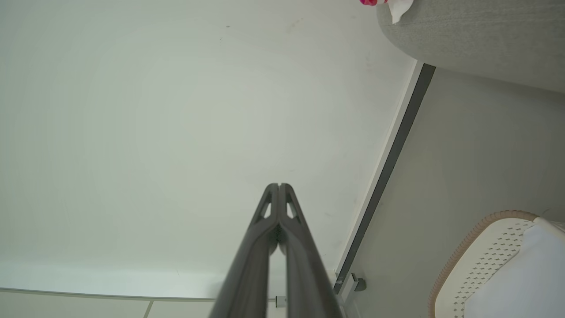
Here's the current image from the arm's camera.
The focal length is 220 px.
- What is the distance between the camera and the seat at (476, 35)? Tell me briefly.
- Seen from the camera, the seat at (476, 35) lies at a depth of 0.194 metres.
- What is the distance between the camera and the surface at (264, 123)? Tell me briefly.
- Seen from the camera, the surface at (264, 123) lies at a depth of 0.677 metres.
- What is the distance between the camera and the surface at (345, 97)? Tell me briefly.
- Seen from the camera, the surface at (345, 97) lies at a depth of 0.651 metres.
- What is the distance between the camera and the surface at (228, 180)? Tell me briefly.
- Seen from the camera, the surface at (228, 180) lies at a depth of 0.781 metres.
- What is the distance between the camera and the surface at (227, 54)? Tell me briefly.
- Seen from the camera, the surface at (227, 54) lies at a depth of 0.567 metres.
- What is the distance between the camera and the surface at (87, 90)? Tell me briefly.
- Seen from the camera, the surface at (87, 90) lies at a depth of 0.584 metres.
